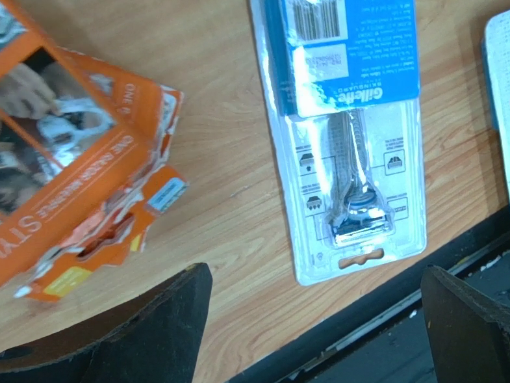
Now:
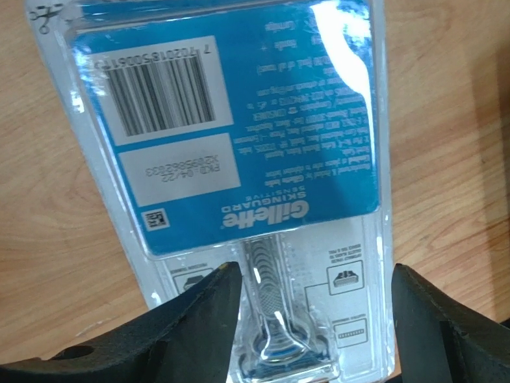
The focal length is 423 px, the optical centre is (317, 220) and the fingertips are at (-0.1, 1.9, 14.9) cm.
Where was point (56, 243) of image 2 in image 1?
[232, 123]
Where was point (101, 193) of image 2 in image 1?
[264, 89]
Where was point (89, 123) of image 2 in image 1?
[278, 36]
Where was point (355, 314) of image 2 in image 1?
[401, 192]
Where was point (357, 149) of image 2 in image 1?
[407, 57]
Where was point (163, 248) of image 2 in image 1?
[306, 112]
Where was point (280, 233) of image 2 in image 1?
[366, 110]
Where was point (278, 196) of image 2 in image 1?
[367, 84]
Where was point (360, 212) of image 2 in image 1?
[409, 97]
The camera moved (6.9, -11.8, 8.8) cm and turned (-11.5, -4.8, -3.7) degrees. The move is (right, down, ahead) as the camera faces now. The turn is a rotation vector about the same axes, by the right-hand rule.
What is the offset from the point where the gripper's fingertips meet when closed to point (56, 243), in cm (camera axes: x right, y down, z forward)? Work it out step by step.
Match in image 1: (232, 123)
Lens distortion: small
With the camera's turn undone = (232, 123) rotated by (11.5, 4.8, 3.7) degrees = (273, 25)
Shift in y = 25 - 243 = -218 px
Pixels from centre = 25 - 220 = -195 px
Depth = (focal length · move down - pixels from centre · move ahead) / shift = (423 · (-11.8) - (-195) · 8.8) / (-218) = (-4991.4 - (-1716)) / (-218) = -3275.4 / (-218) = 15.0 cm
Right of the camera = (x - centre x) · depth / focal length = (56 - 317) · 15.0 / 423 = -9.3 cm
Down from the camera = (y - centre y) · depth / focal length = (243 - 220) · 15.0 / 423 = 0.8 cm
From the fingertips = (right, down, depth) - fingertips = (-9.3, 0.8, 15.0) - (-0.1, 1.9, 14.9) = (-9.2, -1.1, 0.1) cm
Between the fingers? no
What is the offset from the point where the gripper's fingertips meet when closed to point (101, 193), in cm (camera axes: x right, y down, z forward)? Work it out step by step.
Match in image 1: (264, 89)
Lens distortion: small
With the camera's turn undone = (264, 89) rotated by (11.5, 4.8, 3.7) degrees = (309, -13)
Shift in x = 309 - 101 = 208 px
Pixels from centre = 309 - 317 = -8 px
Depth = (focal length · move right - pixels from centre · move ahead) / shift = (423 · 6.9 - (-8) · 8.8) / 208 = (2918.7 - (-70.4)) / 208 = 2989.1 / 208 = 14.4 cm
Right of the camera = (x - centre x) · depth / focal length = (101 - 317) · 14.4 / 423 = -7.4 cm
Down from the camera = (y - centre y) · depth / focal length = (193 - 220) · 14.4 / 423 = -0.9 cm
From the fingertips = (right, down, depth) - fingertips = (-7.4, -0.9, 14.4) - (-0.1, 1.9, 14.9) = (-7.3, -2.8, -0.5) cm
Between the fingers? no
